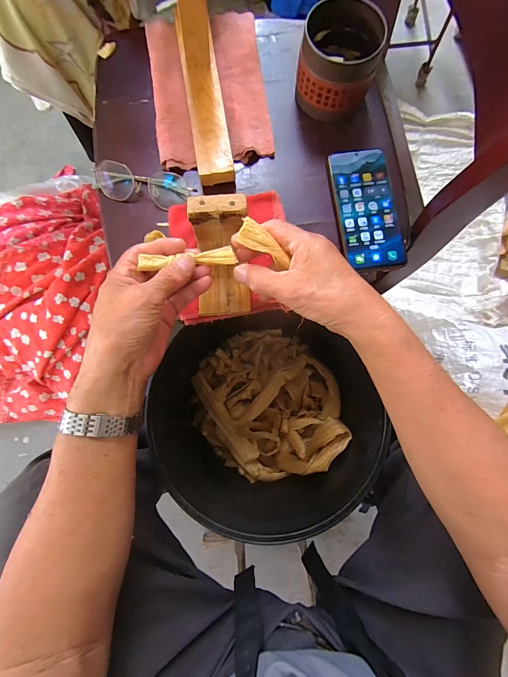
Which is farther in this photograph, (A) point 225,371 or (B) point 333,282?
(A) point 225,371

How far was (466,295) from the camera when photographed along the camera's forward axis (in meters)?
0.76

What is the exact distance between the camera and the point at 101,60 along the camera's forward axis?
42.4cm

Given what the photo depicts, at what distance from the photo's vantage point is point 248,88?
40.5cm

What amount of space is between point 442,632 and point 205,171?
556 millimetres

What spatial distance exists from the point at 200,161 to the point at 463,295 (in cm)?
73.0

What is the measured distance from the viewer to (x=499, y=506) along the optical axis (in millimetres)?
221

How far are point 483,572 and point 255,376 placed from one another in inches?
15.36

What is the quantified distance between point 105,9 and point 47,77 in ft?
0.60

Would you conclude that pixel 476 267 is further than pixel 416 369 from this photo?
Yes

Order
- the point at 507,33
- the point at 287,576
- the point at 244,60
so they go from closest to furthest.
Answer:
the point at 507,33, the point at 244,60, the point at 287,576

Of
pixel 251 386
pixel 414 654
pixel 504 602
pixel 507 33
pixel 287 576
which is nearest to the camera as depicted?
pixel 504 602

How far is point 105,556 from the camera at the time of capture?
0.24 m

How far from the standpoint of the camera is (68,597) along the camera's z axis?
0.704 feet

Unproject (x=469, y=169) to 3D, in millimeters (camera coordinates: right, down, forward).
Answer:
(205, -161, 281)

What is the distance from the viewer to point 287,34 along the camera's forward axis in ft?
1.39

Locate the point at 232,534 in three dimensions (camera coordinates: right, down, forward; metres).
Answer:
(-0.027, 0.244, 0.368)

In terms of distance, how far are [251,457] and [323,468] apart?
130 millimetres

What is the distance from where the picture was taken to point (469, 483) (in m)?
0.23

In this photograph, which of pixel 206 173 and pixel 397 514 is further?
pixel 206 173

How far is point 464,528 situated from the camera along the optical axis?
242 millimetres

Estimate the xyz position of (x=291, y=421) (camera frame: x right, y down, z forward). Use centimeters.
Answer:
(7.5, 16.4, 58.0)

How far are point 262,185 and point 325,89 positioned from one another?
0.13 meters
